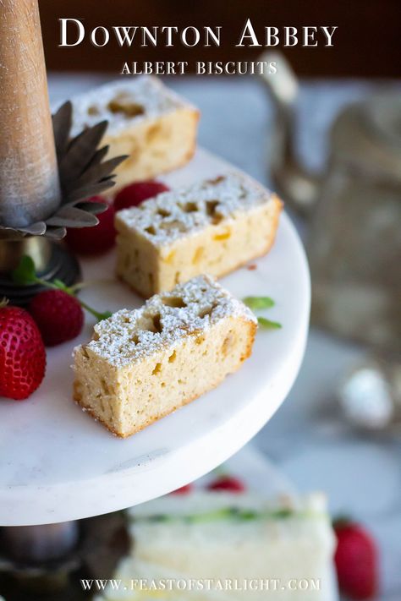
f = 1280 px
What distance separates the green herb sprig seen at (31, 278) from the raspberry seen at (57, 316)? ~2.0 cm
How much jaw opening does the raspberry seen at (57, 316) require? ~2.0 cm
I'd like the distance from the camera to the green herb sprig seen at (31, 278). ~47.2 cm
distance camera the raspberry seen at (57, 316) ~46.2 cm
